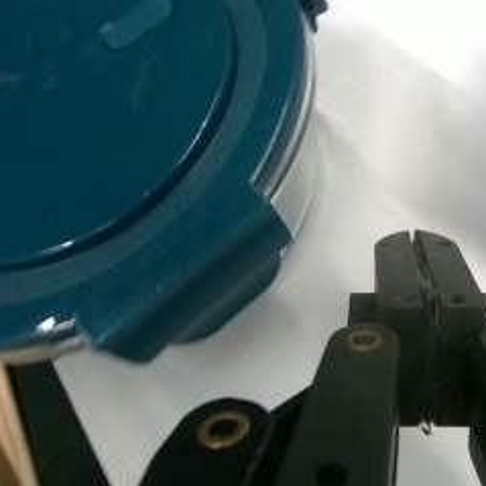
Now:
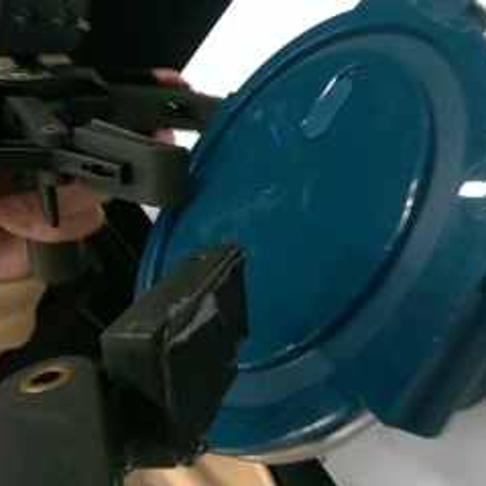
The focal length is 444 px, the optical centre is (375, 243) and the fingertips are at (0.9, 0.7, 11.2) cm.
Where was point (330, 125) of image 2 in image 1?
[136, 40]
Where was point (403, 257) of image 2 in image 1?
[161, 205]
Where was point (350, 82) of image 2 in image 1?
[171, 4]
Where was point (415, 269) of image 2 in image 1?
[166, 220]
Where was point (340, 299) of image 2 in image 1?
[85, 224]
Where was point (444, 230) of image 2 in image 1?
[200, 197]
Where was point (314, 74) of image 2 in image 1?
out of view
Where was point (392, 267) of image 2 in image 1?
[148, 211]
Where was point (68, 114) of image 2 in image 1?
out of view
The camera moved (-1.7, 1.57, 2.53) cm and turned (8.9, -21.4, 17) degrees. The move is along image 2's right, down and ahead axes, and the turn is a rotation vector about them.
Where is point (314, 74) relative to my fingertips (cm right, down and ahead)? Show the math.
Match in image 1: out of view, so can't triangulate
Depth by eye ≈ 15.3 cm
Right of the camera = (x − centre x) × depth / focal length = (314 − 375) × 15.3 / 444 = -2.1 cm
Down from the camera = (y − centre y) × depth / focal length = (74 − 243) × 15.3 / 444 = -5.8 cm
Offset = (right, down, depth) − fingertips = (-2.1, -5.8, 15.3) − (0.9, 0.7, 11.2) = (-3.0, -6.5, 4.1) cm
Between the fingers? no
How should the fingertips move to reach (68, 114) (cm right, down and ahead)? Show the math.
Match in image 1: out of view, so can't triangulate
Depth by eye ≈ 19.4 cm
Right of the camera ≈ -13.6 cm
Down from the camera ≈ -5.7 cm
Offset = (right, down, depth) − fingertips = (-13.6, -5.7, 19.4) − (0.9, 0.7, 11.2) = (-14.5, -6.4, 8.2) cm
Between the fingers? no
